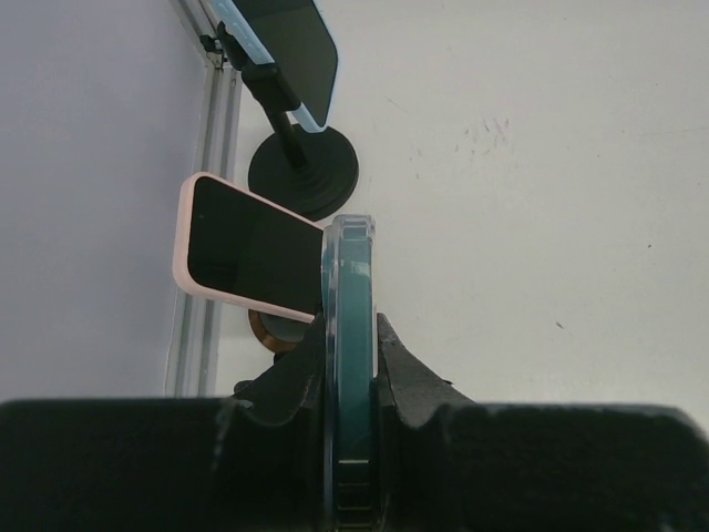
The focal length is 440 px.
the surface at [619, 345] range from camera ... 0.338 metres
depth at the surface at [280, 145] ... 0.392 metres
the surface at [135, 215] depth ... 0.408 metres
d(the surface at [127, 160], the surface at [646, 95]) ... 0.498 metres
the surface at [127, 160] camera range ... 0.404 metres
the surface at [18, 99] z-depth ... 0.295 metres
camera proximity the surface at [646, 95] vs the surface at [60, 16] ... the surface at [60, 16]
